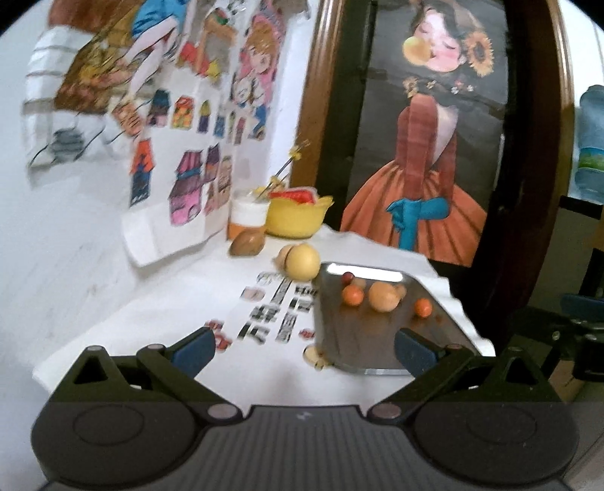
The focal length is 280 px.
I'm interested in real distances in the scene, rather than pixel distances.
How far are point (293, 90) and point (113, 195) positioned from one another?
666mm

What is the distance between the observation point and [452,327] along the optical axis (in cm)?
36.0

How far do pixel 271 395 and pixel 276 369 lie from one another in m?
0.04

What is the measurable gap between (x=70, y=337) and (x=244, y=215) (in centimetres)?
41.4

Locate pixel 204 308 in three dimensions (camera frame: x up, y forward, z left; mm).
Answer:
(-58, 334, 126)

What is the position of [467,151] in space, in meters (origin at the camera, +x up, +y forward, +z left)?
(0.435, 0.900, -0.639)

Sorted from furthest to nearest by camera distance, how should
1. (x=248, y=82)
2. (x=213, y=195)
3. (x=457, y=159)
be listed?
(x=457, y=159)
(x=248, y=82)
(x=213, y=195)

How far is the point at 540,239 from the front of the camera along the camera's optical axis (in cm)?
73.6

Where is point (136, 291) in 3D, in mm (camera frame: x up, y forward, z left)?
(-37, 319, 220)

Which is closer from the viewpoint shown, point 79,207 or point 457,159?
point 79,207

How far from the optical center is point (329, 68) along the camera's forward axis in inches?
26.75

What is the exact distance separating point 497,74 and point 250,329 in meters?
1.31

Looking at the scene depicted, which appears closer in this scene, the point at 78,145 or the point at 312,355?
the point at 78,145

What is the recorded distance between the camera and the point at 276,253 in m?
0.57

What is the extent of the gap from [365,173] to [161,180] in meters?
0.81

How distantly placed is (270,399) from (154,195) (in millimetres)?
282

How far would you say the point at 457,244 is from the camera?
103.0 centimetres

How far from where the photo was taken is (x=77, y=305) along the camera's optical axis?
8.57 inches

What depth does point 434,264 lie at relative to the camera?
3.504 feet

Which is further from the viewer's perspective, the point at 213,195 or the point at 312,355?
the point at 213,195

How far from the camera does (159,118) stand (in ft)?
0.91

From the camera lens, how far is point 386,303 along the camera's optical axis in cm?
38.9

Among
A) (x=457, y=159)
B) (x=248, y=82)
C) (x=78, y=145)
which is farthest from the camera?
(x=457, y=159)
